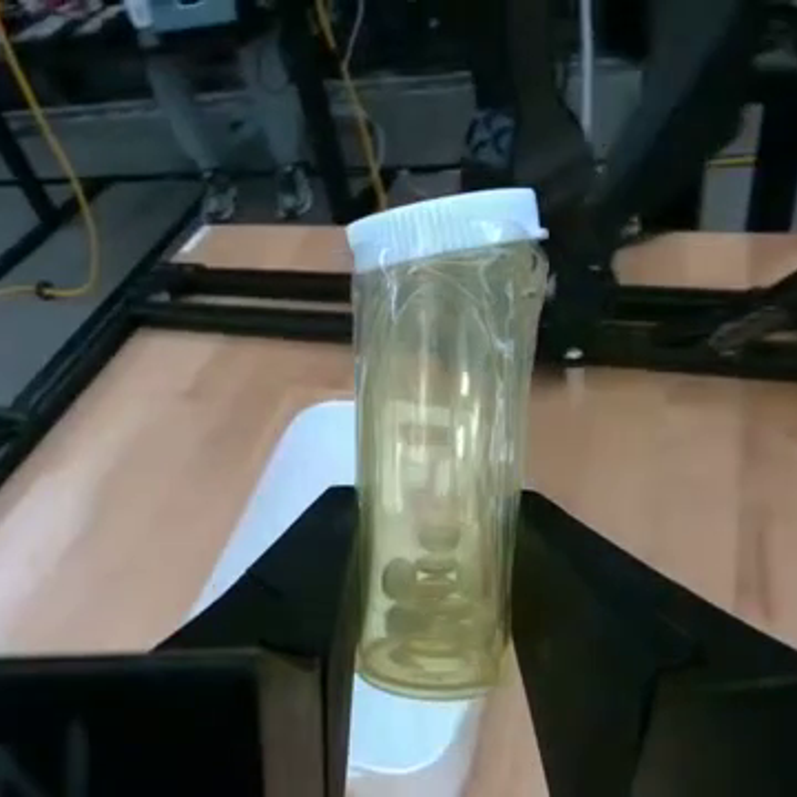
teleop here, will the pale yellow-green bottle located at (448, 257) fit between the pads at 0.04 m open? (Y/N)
Y.
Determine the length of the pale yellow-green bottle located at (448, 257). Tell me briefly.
Along its longest axis, the pale yellow-green bottle located at (448, 257) measures 0.066 m.
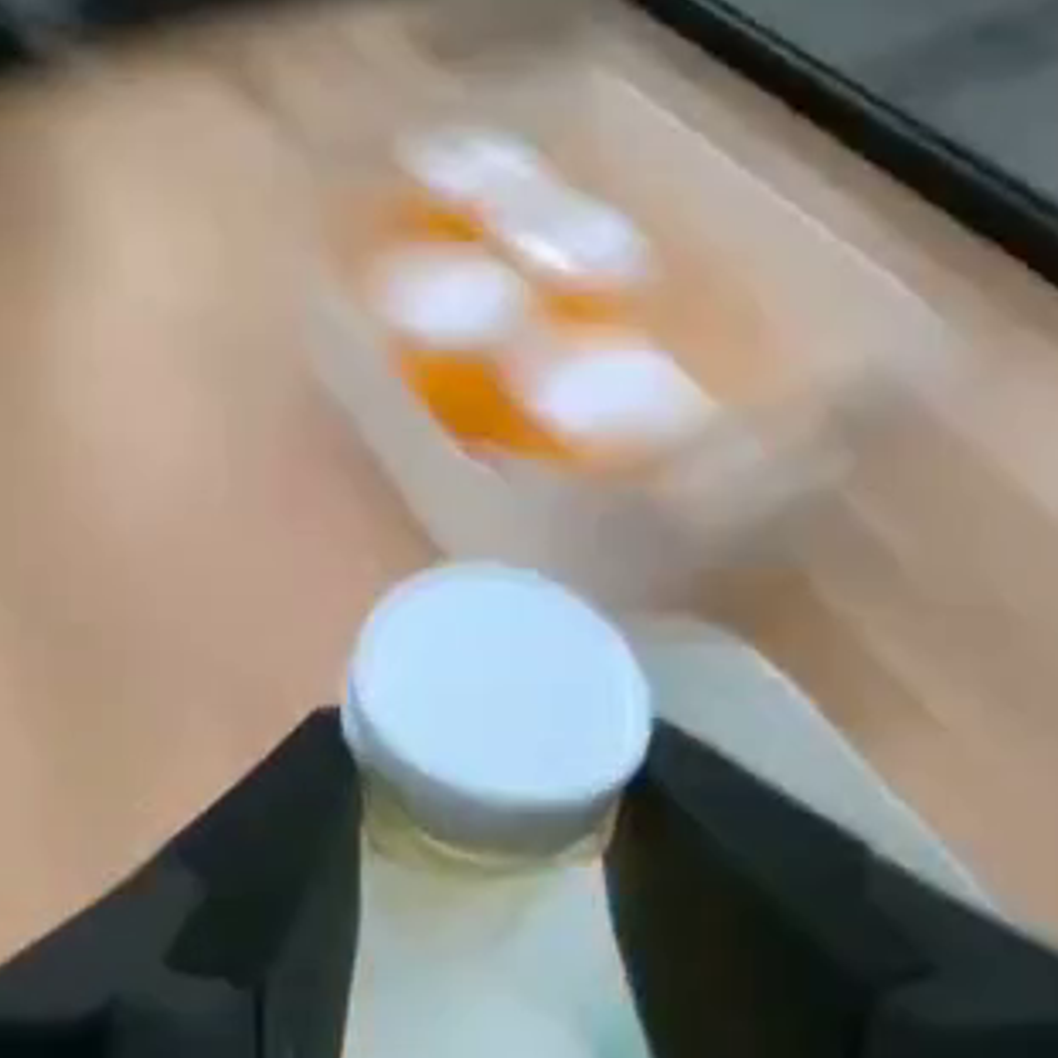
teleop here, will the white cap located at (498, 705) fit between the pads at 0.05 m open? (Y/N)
Y.
